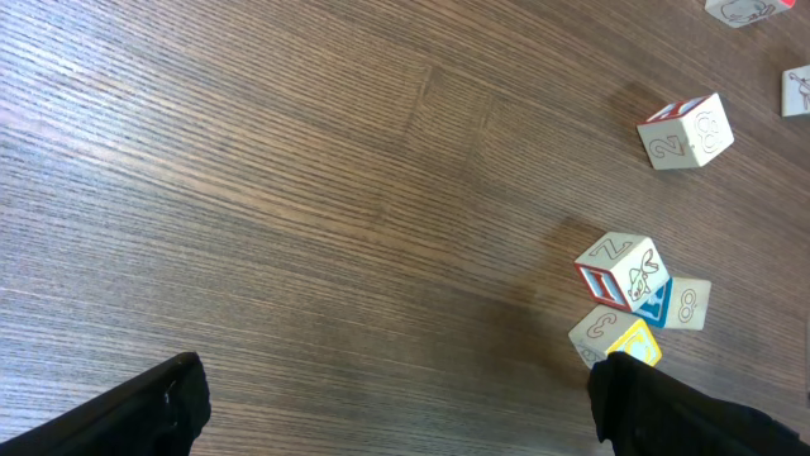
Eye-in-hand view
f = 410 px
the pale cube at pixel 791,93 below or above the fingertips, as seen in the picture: Above.
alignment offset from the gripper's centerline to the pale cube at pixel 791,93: Right by 10.1 inches, up by 1.4 inches.
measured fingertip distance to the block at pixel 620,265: 6.3 inches.
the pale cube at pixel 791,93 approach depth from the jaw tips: 8.4 inches.
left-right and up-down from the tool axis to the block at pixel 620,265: Right by 4.4 inches, down by 1.5 inches.
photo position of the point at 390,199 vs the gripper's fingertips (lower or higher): Higher.
